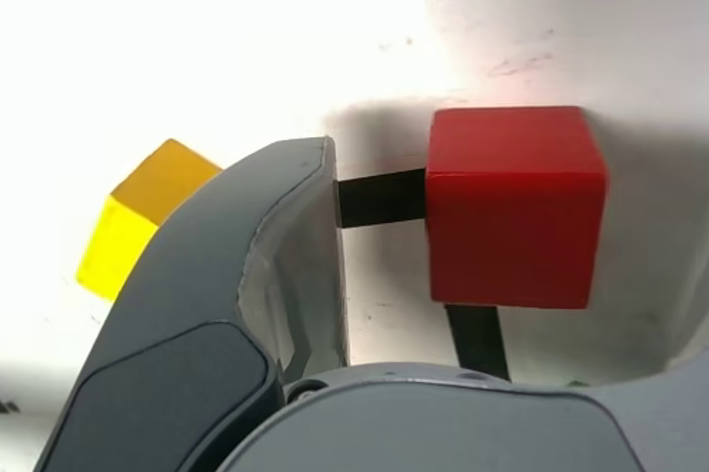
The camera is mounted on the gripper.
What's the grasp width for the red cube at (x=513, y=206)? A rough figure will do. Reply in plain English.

Around 4 centimeters, I'd say.

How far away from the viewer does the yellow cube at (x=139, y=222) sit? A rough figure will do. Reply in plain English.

It's roughly 16 centimeters from the lens.

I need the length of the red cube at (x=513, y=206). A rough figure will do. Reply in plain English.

Around 5 centimeters long.

